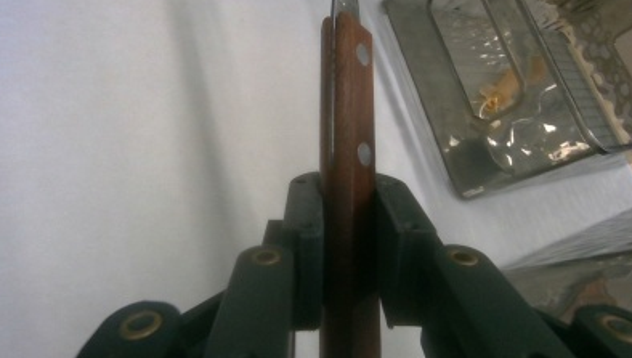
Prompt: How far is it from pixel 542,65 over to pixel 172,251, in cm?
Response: 17.4 cm.

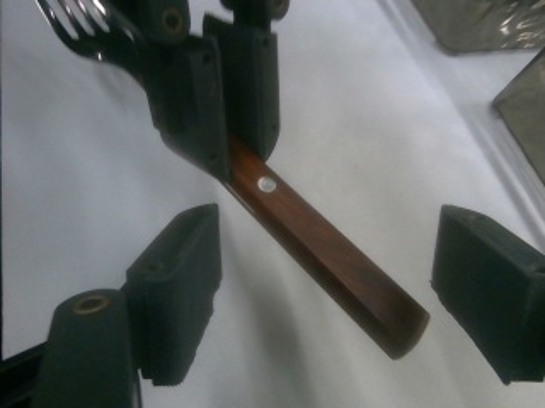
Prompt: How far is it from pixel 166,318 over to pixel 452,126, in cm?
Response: 19.3 cm.

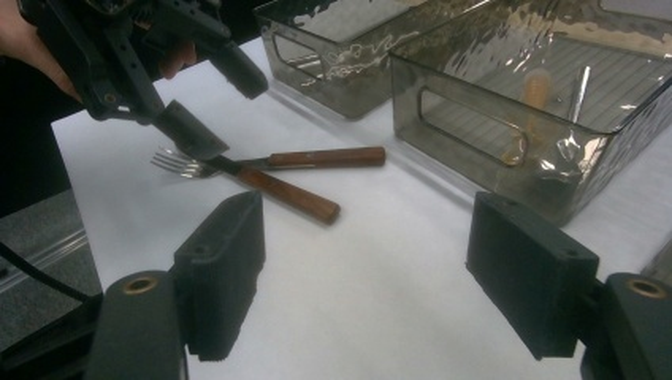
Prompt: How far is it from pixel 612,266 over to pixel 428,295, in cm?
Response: 10.5 cm.

